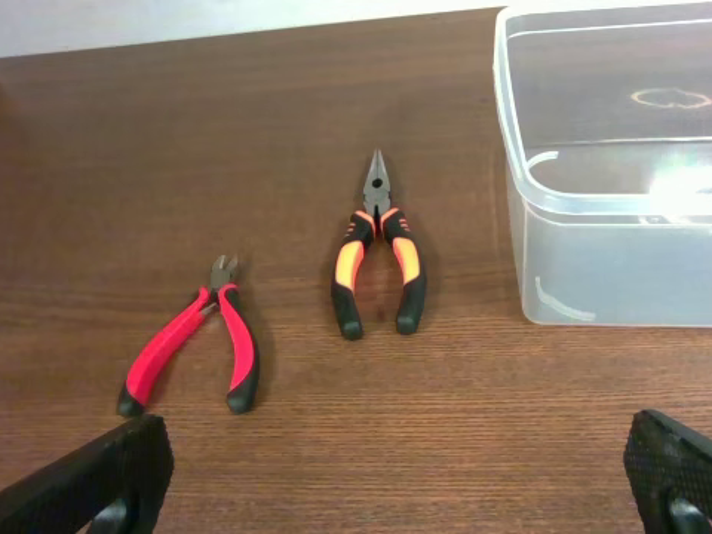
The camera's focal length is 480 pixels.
Given the point at (684, 135) and the point at (79, 445), the farther one from the lens is the point at (684, 135).
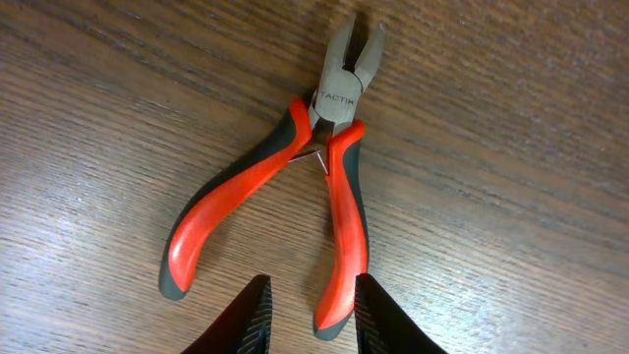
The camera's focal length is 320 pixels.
Given the point at (203, 301) and the point at (469, 56), the farther one from the lens is the point at (203, 301).
